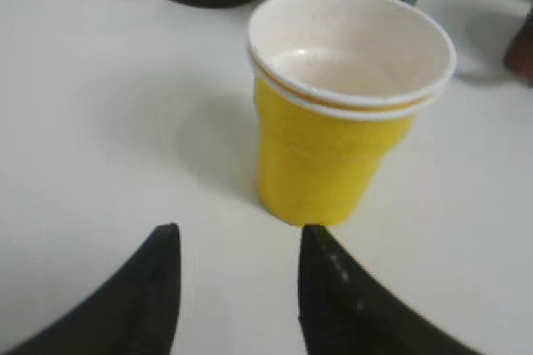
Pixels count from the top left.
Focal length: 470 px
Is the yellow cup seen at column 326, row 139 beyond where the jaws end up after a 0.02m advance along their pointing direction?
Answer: yes
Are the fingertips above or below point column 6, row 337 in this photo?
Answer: above
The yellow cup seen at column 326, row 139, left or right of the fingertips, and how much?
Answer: 1.2in to the right
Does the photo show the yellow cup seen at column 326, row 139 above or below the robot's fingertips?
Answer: above
